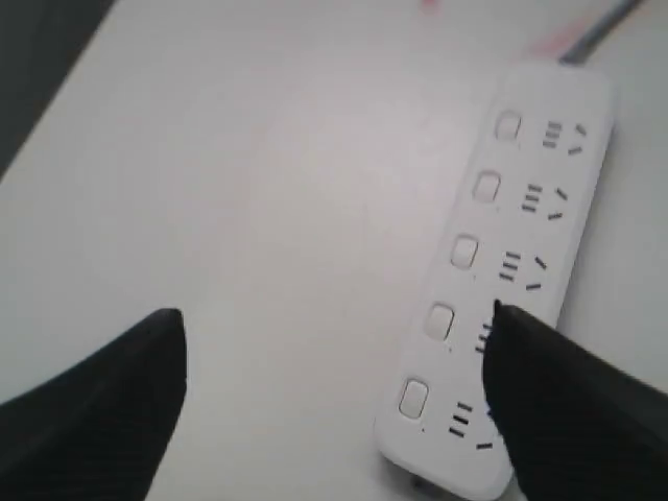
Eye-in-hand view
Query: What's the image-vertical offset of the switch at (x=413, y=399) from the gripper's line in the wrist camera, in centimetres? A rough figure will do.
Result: down 10 cm
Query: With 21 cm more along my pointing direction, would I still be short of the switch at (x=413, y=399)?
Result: no
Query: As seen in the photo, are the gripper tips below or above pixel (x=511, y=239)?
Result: below
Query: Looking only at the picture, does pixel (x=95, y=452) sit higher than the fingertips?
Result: no
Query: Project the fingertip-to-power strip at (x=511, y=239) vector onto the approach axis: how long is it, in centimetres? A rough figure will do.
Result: 16 cm
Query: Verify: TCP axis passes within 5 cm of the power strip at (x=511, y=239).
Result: no
